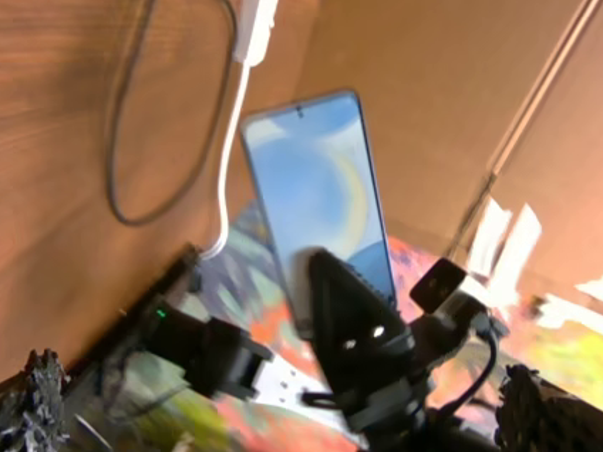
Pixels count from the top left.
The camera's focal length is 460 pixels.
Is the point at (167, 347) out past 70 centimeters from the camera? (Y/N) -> N
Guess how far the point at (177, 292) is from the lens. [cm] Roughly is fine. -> approximately 63 centimeters
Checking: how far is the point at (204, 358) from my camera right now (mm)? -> approximately 521 millimeters
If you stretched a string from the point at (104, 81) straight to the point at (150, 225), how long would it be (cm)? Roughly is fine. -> approximately 21 centimeters
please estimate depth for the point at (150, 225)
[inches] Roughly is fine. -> approximately 21 inches
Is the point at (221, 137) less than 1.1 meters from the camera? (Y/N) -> Y
